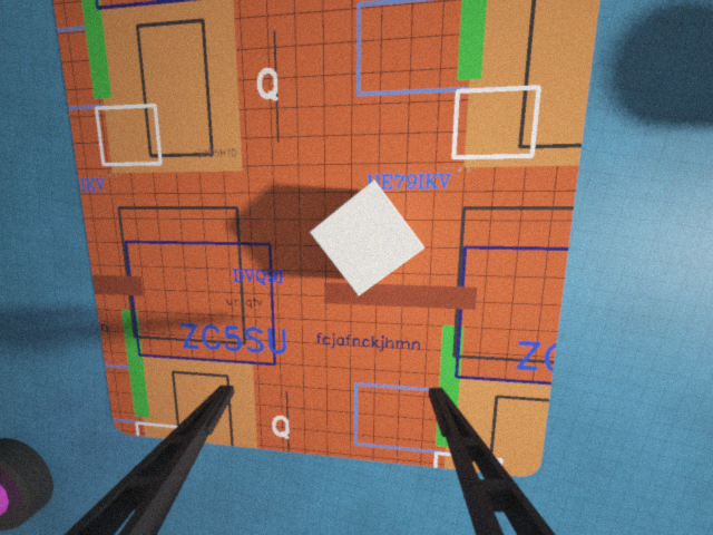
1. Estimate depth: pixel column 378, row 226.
approximately 16 centimetres
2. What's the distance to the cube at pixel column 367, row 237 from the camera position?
approximately 16 centimetres
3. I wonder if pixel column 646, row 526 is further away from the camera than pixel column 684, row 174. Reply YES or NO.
YES
